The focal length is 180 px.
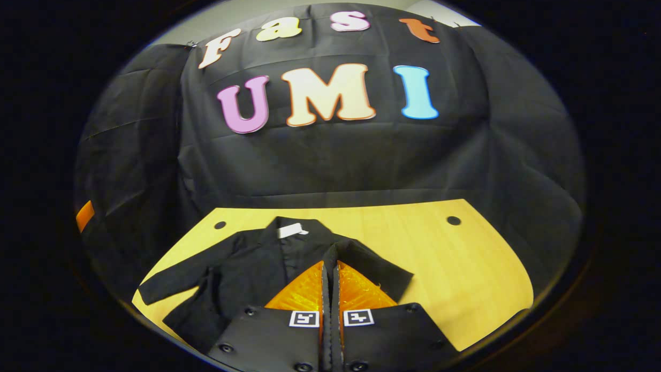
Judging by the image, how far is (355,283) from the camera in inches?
3.86

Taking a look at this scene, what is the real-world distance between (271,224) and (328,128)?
18.92 inches

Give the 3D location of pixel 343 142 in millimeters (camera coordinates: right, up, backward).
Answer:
(57, 209, -722)

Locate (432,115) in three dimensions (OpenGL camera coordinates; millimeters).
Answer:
(454, 373, -640)

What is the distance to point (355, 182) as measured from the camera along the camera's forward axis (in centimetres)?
79.7

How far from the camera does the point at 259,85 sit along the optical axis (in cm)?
62.4

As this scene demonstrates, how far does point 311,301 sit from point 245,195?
878 millimetres

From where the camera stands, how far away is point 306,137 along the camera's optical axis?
72.0 cm

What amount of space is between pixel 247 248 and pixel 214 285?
0.530 feet

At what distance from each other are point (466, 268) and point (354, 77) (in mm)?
830

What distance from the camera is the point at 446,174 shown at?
2.488 ft

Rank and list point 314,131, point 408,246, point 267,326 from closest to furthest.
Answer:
point 267,326 < point 408,246 < point 314,131

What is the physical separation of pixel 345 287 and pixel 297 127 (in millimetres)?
720

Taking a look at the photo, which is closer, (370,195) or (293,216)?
(293,216)

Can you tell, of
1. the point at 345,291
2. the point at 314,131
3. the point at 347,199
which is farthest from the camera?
the point at 347,199

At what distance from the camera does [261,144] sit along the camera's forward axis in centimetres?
73.6

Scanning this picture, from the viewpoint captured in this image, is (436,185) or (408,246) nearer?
(408,246)

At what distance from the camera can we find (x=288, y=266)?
1.185ft

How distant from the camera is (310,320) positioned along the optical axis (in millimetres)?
56

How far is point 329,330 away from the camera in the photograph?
0.055m

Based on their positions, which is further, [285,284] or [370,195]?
[370,195]

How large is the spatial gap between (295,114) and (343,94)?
221 millimetres

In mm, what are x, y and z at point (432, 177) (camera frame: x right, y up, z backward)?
(506, 61, -770)
